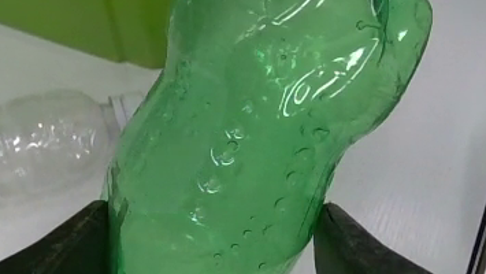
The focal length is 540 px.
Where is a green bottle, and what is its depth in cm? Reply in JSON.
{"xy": [263, 147], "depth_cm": 12.5}
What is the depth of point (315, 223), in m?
0.139
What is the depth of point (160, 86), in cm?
13.5
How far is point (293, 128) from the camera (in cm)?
12.4
